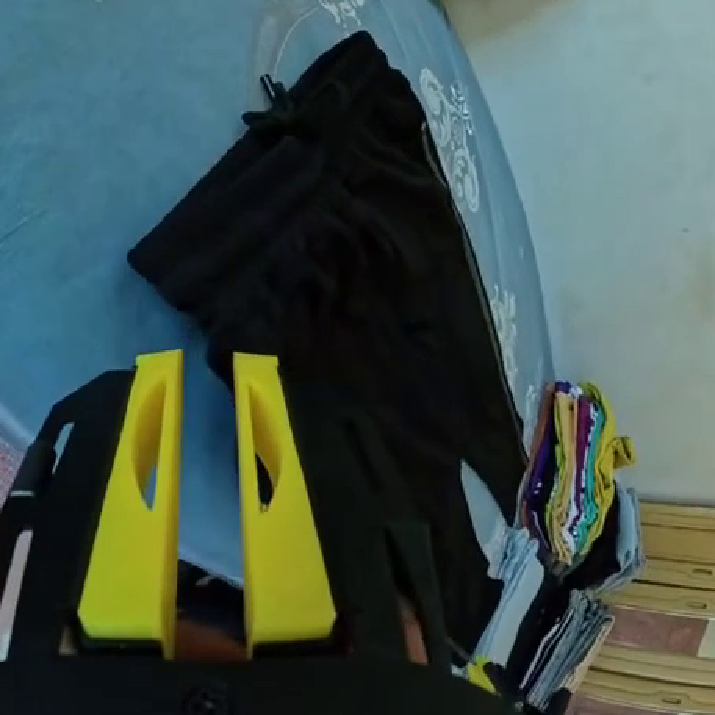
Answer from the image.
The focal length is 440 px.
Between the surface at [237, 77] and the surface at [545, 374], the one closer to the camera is the surface at [237, 77].
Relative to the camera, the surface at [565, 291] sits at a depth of 116 cm.
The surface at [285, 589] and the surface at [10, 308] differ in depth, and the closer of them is the surface at [285, 589].
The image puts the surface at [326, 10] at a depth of 38 cm.
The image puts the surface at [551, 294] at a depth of 119 cm.
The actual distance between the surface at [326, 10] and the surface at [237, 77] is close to 20 cm.
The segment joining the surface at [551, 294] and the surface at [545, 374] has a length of 22 cm.
